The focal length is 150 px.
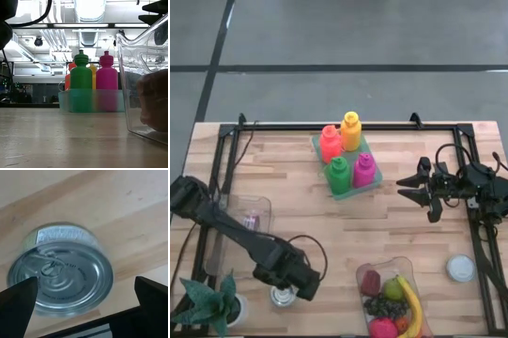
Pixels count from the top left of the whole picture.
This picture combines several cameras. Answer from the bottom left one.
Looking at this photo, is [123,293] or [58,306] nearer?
[58,306]

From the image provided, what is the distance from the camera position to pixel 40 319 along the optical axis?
19.9cm

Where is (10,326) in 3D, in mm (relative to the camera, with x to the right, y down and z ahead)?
(-34, 34, 67)

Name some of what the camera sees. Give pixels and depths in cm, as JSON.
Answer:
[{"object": "round silver tin can", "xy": [61, 268], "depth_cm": 12.0}]

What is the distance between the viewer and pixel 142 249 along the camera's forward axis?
0.157 m

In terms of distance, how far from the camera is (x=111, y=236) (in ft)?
0.466

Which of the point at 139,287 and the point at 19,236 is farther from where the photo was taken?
the point at 19,236

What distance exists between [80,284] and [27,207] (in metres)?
0.076

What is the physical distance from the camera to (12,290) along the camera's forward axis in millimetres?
77

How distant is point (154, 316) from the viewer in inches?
3.51

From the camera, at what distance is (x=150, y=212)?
0.441ft

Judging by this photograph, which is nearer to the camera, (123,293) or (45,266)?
(45,266)

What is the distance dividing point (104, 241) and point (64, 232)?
0.046 metres

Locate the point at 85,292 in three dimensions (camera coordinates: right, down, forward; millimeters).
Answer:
(1, 35, 136)

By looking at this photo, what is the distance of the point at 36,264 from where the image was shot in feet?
0.376

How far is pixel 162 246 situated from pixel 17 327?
14.8 centimetres

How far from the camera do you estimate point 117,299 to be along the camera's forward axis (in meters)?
0.200

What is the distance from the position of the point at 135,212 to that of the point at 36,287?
10.1 centimetres
